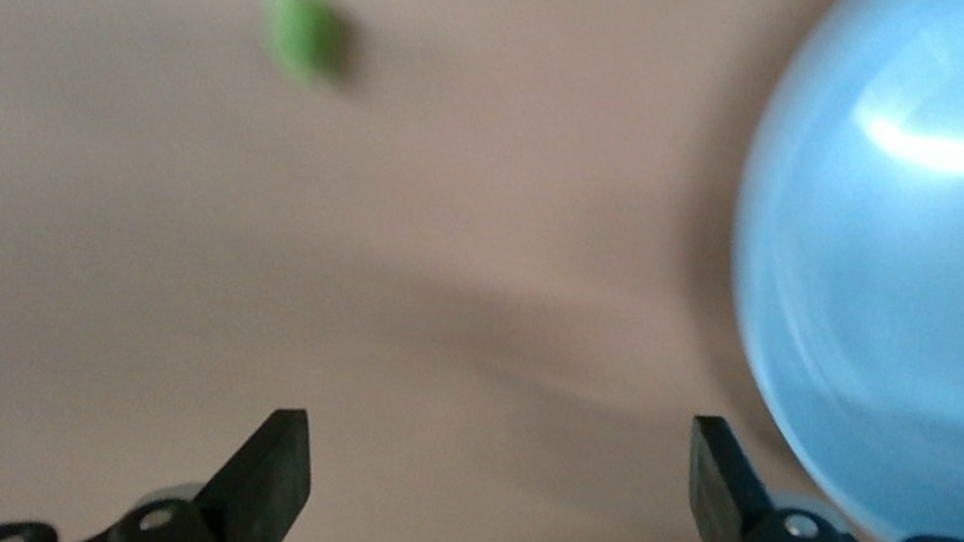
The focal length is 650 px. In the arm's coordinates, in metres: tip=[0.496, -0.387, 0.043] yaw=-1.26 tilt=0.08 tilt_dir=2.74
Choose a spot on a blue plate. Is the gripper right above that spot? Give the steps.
Blue plate: at (939, 292)
Going straight down, the gripper lands at: (518, 367)
Error right in the image ≈ 0.128 m
Error up in the image ≈ 0.028 m
Image right, in the arm's axes = (cos(yaw), sin(yaw)) = (cos(-1.26), sin(-1.26)) = (0.306, -0.952)
Image up, in the arm's axes = (-sin(yaw), cos(yaw)) = (0.952, 0.306)
Move = error right × image right + error up × image up = 0.128 × (0.306, -0.952) + 0.028 × (0.952, 0.306) = (0.066, -0.113) m
New position = tip + move = (0.496, -0.387) + (0.066, -0.113) = (0.562, -0.500) m
Length of the move = √(0.066² + (-0.113)²) = 0.131 m
Lined up (within 0.02 m)? 0.131 ≥ 0.02, so no
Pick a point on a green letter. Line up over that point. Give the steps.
Green letter: at (302, 26)
Going straight down, the gripper lands at: (518, 367)
Error right in the image ≈ -0.064 m
Error up in the image ≈ 0.110 m
Image right, in the arm's axes = (cos(yaw), sin(yaw)) = (cos(-1.26), sin(-1.26)) = (0.306, -0.952)
Image up, in the arm's axes = (-sin(yaw), cos(yaw)) = (0.952, 0.306)
Move = error right × image right + error up × image up = -0.064 × (0.306, -0.952) + 0.110 × (0.952, 0.306) = (0.085, 0.095) m
New position = tip + move = (0.496, -0.387) + (0.085, 0.095) = (0.581, -0.292) m
Length of the move = √(0.085² + 0.095²) = 0.127 m
Lined up before moving (within 0.02 m)? 0.127 ≥ 0.02, so no
